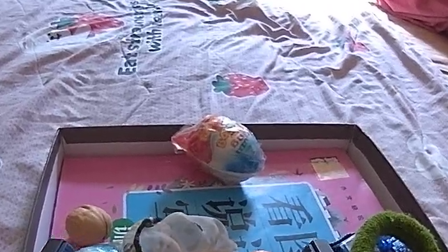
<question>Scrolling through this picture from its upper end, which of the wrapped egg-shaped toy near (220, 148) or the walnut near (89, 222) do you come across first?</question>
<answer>The wrapped egg-shaped toy.</answer>
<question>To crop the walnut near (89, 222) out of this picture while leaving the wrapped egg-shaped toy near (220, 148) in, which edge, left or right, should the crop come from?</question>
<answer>Left.</answer>
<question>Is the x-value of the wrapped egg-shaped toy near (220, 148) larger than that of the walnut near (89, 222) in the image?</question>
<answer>Yes.</answer>
